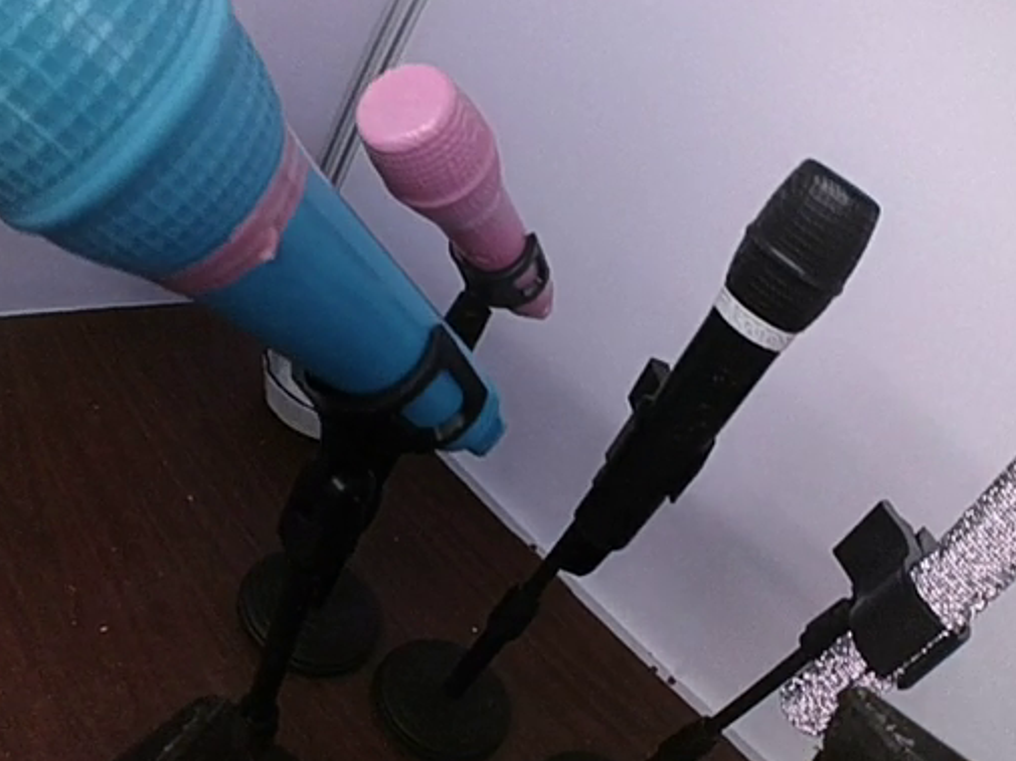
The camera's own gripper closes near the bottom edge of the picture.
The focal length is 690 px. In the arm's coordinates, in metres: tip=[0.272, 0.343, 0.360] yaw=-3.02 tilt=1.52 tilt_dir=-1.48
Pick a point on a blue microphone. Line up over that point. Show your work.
Blue microphone: at (73, 69)
Where the gripper would land: below the image
Error right in the image: about -0.088 m
Error up in the image: about 0.011 m
Image right, in the arm's axes = (cos(yaw), sin(yaw)) = (cos(-3.02), sin(-3.02)) = (-0.993, -0.121)
Image up, in the arm's axes = (-sin(yaw), cos(yaw)) = (0.121, -0.993)
Move = error right * image right + error up * image up = -0.088 * (-0.993, -0.121) + 0.011 * (0.121, -0.993) = (0.089, 0.000) m
New position = tip + move = (0.272, 0.343) + (0.089, 0.000) = (0.361, 0.343) m
Length of the move = sqrt(0.089^2 + 0.000^2) = 0.089 m
Lined up already (within 0.02 m)? 0.089 >= 0.02, so no
